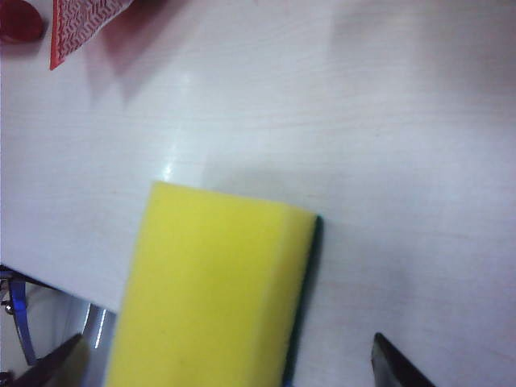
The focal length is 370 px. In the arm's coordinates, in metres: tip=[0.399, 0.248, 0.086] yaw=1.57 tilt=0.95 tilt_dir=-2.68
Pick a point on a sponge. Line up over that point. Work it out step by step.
Sponge: at (206, 318)
Going straight down, the gripper lands at: (286, 327)
Offset right in the picture ≈ -0.025 m
Offset up in the picture ≈ 0.002 m
Picture right, in the arm's axes = (cos(yaw), sin(yaw)) = (cos(1.57), sin(1.57)) = (0.001, 1.000)
Picture up, in the arm's axes = (-sin(yaw), cos(yaw)) = (-1.000, 0.001)
Move = offset right * picture right + offset up * picture up = -0.025 * (0.001, 1.000) + 0.002 * (-1.000, 0.001) = (-0.002, -0.025) m
Goal = tip + move = (0.399, 0.248) + (-0.002, -0.025) = (0.397, 0.223) m
Length of the move = sqrt((-0.002)^2 + (-0.025)^2) = 0.025 m
Already lined up (within 0.02 m)? 0.025 >= 0.02, so no
